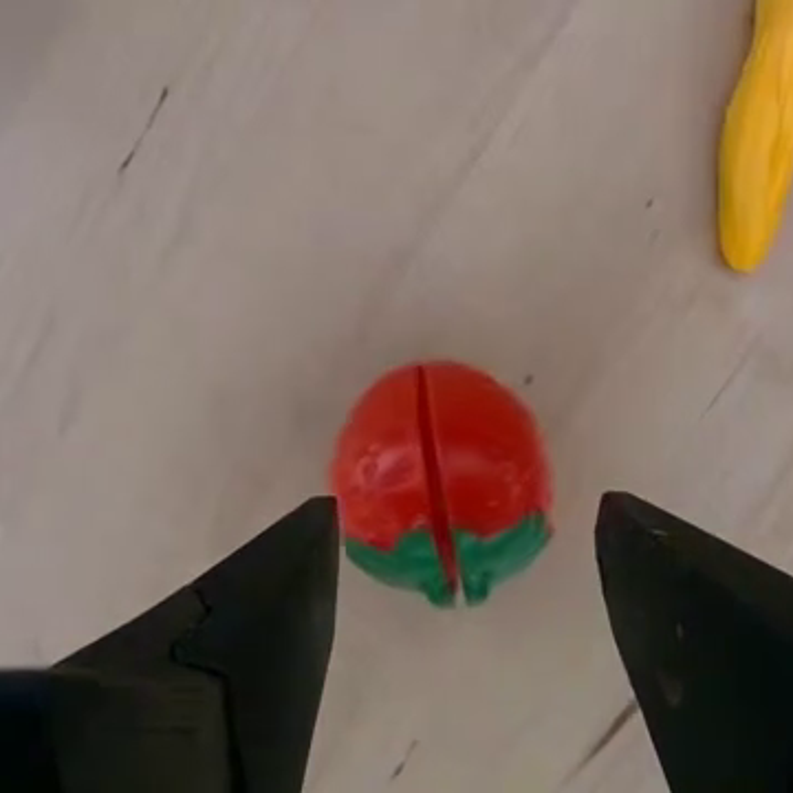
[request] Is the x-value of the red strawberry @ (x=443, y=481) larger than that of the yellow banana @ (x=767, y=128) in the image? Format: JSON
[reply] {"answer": "no"}
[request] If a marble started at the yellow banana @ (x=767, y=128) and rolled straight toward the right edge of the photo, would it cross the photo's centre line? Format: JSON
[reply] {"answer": "no"}
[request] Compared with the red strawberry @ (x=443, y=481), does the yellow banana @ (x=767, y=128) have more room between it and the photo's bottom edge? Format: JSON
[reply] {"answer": "yes"}
